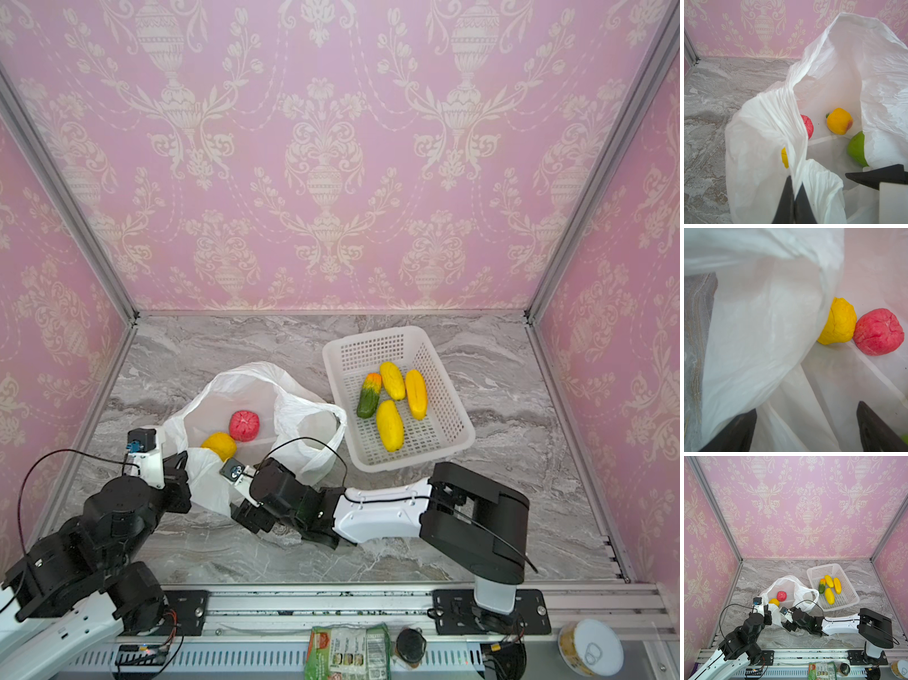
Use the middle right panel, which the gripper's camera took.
How big is the gap between the gripper tips and the pink-red round fruit at (878,331)? Tell me briefly.
My estimate: 0.155 m.

